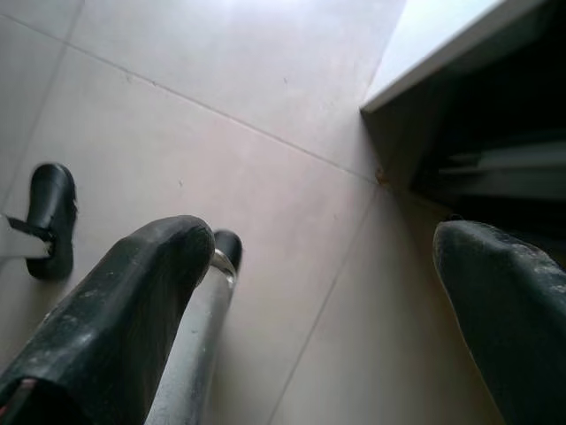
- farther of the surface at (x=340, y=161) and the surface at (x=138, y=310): surface at (x=340, y=161)
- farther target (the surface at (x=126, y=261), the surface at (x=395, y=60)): surface at (x=395, y=60)
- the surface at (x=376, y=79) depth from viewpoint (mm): 629
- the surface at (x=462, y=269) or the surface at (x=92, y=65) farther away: surface at (x=92, y=65)
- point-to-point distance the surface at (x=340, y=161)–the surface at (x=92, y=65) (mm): 464
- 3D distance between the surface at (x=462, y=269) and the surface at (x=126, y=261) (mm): 77
